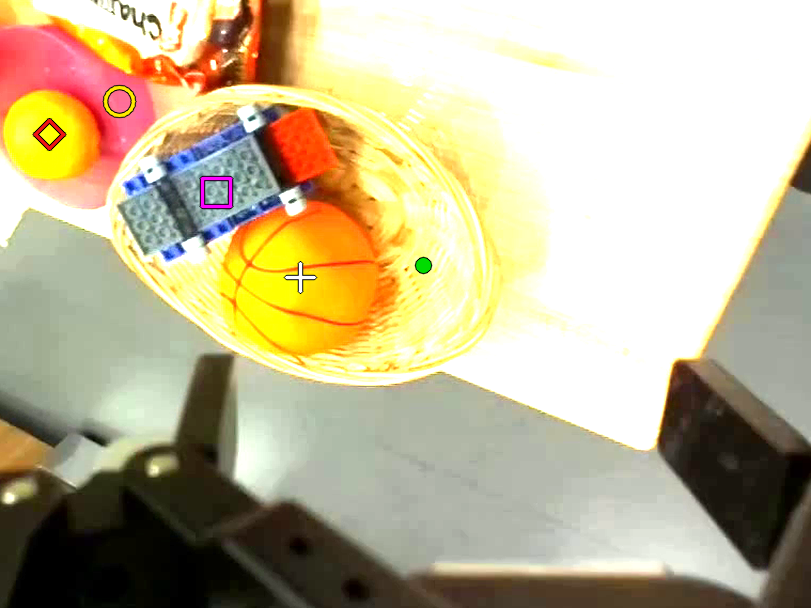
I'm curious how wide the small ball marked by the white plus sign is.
~8.5 centimeters
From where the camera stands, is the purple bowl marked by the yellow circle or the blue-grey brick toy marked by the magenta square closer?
the blue-grey brick toy
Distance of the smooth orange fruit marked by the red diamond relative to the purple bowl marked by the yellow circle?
~4.8 centimeters
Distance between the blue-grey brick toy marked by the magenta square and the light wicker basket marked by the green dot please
~12.2 centimeters
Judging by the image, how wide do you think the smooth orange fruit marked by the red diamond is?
~5.7 centimeters
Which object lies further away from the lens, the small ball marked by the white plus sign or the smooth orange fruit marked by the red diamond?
the smooth orange fruit
